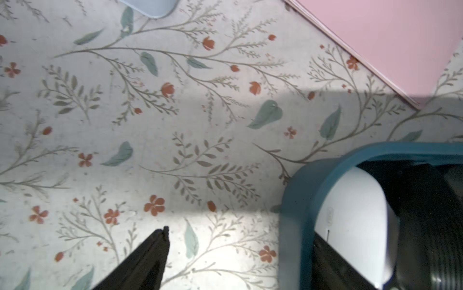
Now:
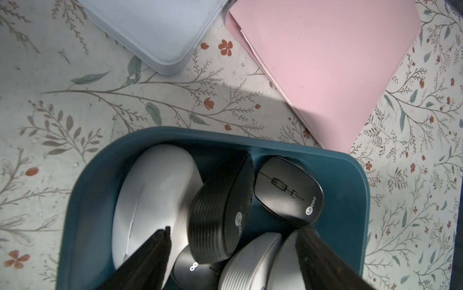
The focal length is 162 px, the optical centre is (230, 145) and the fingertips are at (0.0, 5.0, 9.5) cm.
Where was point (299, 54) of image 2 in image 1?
out of view
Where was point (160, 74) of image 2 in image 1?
[153, 19]
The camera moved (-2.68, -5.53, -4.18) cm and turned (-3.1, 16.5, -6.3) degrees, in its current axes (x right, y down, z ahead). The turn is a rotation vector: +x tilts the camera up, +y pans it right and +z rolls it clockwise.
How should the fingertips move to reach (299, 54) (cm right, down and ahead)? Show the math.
Match in image 1: out of view, so can't triangulate
Depth by eye ≈ 19.3 cm
Right of the camera ≈ 8.2 cm
Down from the camera ≈ -10.1 cm
Offset = (right, down, depth) − fingertips = (8.2, -10.1, 19.3) − (0.0, 5.0, 9.5) = (8.2, -15.1, 9.8) cm
Is that point where the fingertips would close? no
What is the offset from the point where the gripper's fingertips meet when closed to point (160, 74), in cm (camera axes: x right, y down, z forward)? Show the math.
Match in image 1: (153, 19)
Lens distortion: small
Without the rotation = (153, 19) rotated by (3.1, -16.5, 6.3) degrees = (98, -37)
Disparity in y = -37 − 74 = -111 px
Pixels from centre = -37 − 145 = -182 px
Depth = (focal length × move down − pixels from centre × move ahead) ÷ disparity = (162 × (-5.53) − (-182) × (-4.18)) ÷ (-111) = (-895.86 − 760.76) ÷ (-111) = -1656.62 ÷ (-111) = 14.9 cm
Right of the camera ≈ -6.5 cm
Down from the camera ≈ -6.1 cm
Offset = (right, down, depth) − fingertips = (-6.5, -6.1, 14.9) − (0.0, 5.0, 9.5) = (-6.5, -11.1, 5.4) cm
Is that point where the fingertips would close? no
